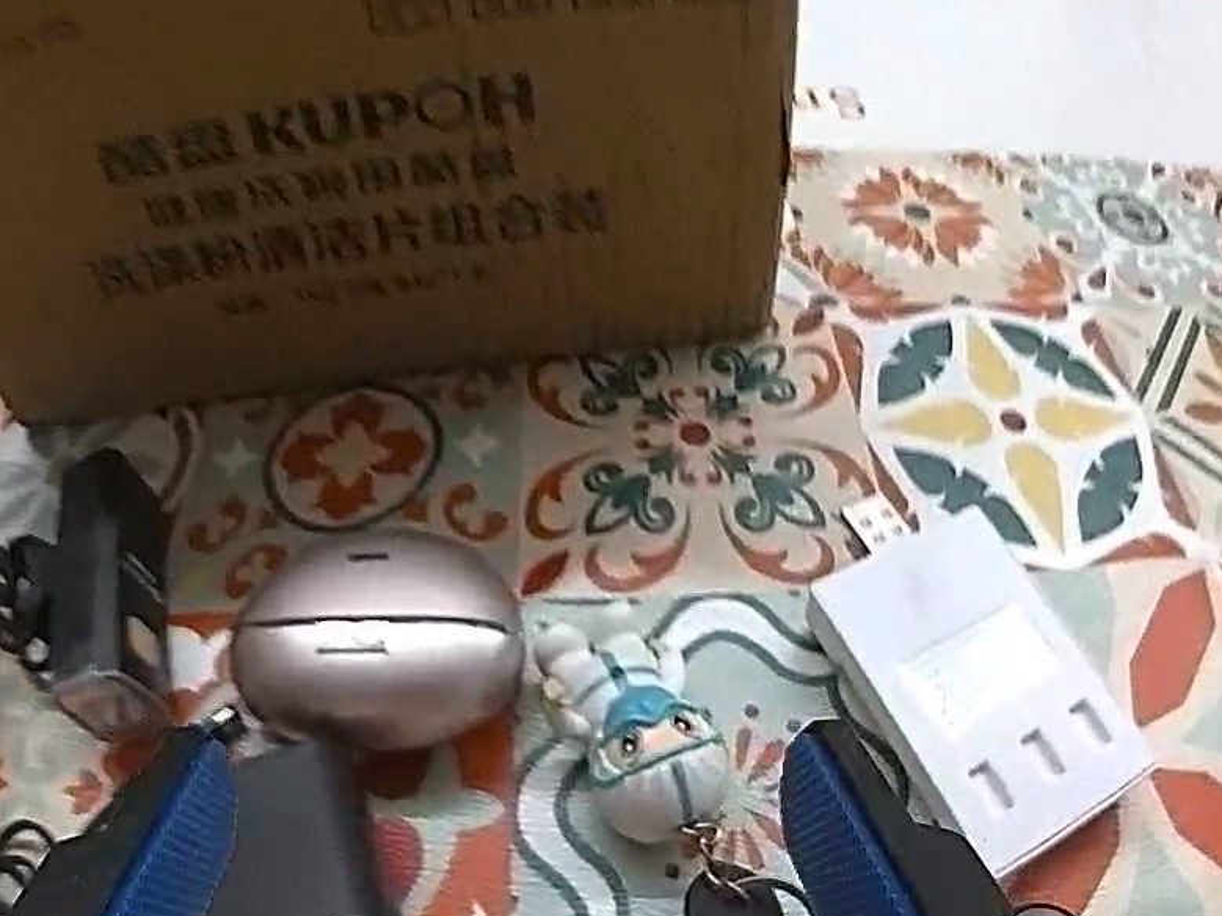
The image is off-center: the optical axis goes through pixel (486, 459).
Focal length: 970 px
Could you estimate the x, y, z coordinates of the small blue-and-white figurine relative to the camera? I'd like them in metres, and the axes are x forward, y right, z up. [0.168, 0.028, -0.049]
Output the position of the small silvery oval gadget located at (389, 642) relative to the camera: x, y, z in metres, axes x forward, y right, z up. [0.188, -0.022, -0.030]
